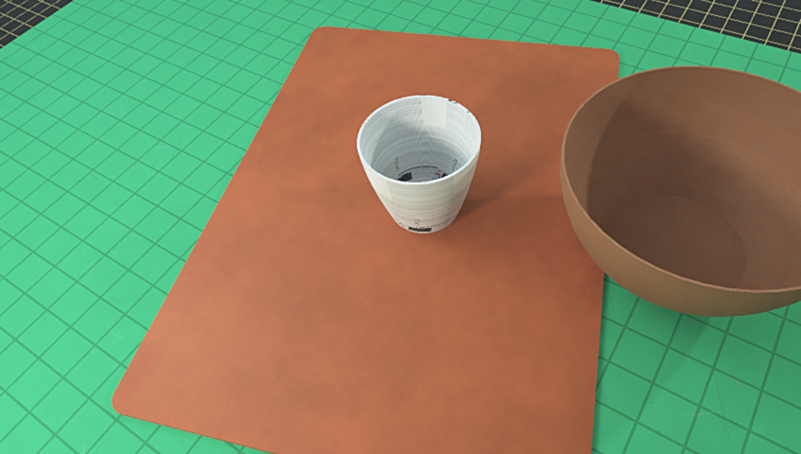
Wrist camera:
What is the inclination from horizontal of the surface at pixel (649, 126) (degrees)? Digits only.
66
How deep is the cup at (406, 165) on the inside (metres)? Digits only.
0.067
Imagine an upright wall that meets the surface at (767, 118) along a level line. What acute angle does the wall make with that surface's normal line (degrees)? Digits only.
76
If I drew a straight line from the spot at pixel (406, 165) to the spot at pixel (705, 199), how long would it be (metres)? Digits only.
0.210
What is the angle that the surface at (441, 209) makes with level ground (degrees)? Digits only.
78
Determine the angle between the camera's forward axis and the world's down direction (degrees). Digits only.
37
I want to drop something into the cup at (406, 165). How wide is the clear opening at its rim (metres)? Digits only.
0.077
